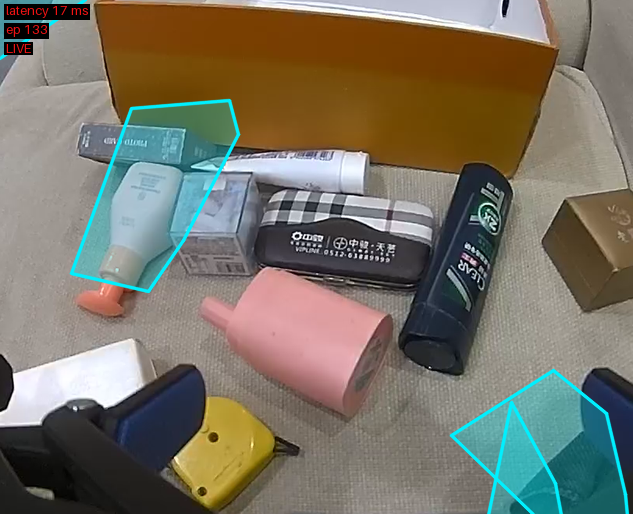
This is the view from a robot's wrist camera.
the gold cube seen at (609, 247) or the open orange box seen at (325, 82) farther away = the open orange box
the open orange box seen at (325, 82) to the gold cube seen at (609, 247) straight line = 211 millimeters
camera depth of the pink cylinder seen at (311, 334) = 288 millimeters
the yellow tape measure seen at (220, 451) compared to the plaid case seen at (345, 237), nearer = the yellow tape measure
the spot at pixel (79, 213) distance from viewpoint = 419 millimeters
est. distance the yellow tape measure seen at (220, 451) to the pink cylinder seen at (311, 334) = 82 millimeters
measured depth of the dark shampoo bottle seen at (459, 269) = 329 millimeters
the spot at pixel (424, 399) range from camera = 320 millimeters
